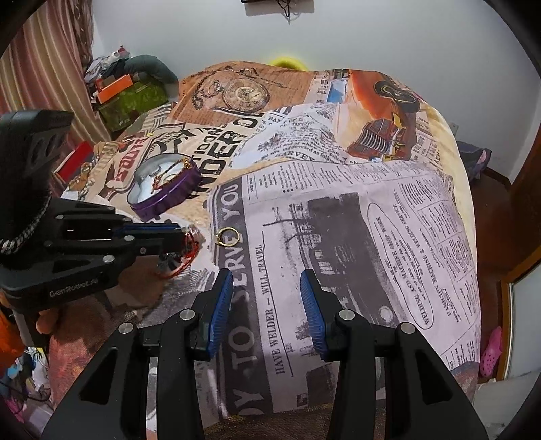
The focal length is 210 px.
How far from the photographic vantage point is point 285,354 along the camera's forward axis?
0.351 feet

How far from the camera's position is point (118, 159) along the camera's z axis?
1.076 feet

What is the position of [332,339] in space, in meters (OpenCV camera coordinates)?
(0.026, 0.044, 0.068)

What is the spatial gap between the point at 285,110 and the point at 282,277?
31.9cm

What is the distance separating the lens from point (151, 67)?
1.065m

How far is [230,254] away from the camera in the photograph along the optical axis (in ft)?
0.532

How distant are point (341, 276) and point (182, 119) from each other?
550mm

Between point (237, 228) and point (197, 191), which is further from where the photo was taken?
point (197, 191)

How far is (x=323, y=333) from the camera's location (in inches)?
2.78

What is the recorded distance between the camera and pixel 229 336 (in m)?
0.115

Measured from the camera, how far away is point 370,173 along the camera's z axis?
0.217 m

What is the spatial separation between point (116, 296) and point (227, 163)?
213 millimetres

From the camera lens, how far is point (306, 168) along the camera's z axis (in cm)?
21.3

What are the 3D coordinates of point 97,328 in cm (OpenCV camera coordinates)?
(-13.0, 8.1, 10.9)

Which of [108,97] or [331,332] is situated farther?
[108,97]

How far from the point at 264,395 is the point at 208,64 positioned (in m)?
1.709

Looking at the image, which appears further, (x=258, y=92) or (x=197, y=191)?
(x=258, y=92)

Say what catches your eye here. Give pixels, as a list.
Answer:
- gold ring [228, 236]
